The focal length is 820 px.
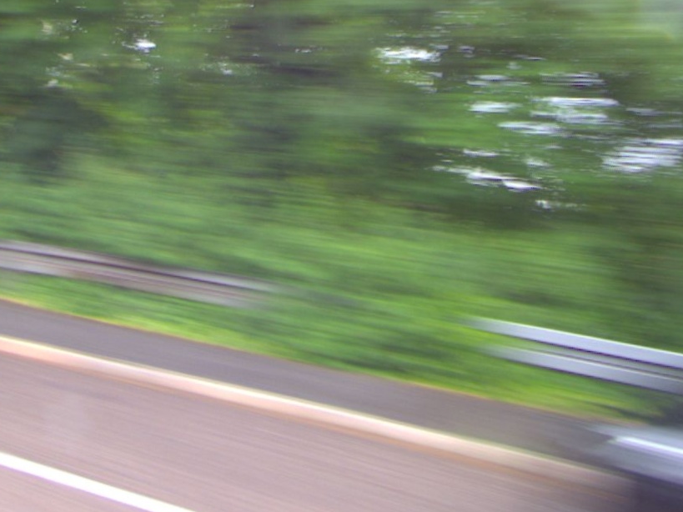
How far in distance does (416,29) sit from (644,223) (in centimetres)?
283

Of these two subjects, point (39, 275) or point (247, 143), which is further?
point (247, 143)

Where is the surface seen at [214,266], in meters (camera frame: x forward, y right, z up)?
(8.12, -1.26, -0.10)

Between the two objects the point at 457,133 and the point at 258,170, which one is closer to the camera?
the point at 457,133

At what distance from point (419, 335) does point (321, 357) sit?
2.77 feet

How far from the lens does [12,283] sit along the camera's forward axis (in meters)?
8.34

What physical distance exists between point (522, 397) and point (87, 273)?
169 inches

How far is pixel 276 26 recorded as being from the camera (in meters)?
11.1

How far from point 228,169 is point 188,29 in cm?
183

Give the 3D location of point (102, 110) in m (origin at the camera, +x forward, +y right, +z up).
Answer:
(13.77, -4.13, 2.42)

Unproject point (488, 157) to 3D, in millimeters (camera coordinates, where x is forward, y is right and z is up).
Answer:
(8089, 1346, 907)

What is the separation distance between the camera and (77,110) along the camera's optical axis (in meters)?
12.1

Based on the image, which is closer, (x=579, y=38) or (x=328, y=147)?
(x=579, y=38)

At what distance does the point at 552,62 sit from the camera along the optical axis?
7830mm

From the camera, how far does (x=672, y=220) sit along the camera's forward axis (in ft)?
27.0

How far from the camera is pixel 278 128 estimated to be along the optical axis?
428 inches

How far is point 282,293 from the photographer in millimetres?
7664

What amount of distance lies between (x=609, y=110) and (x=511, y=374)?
3170 millimetres

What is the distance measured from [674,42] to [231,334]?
4471 mm

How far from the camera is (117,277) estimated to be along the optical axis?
26.7 ft

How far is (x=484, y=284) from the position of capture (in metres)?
7.35

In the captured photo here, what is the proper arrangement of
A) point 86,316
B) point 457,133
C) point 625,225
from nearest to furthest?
point 457,133
point 86,316
point 625,225

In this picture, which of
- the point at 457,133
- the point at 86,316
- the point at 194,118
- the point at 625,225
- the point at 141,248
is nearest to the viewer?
the point at 457,133
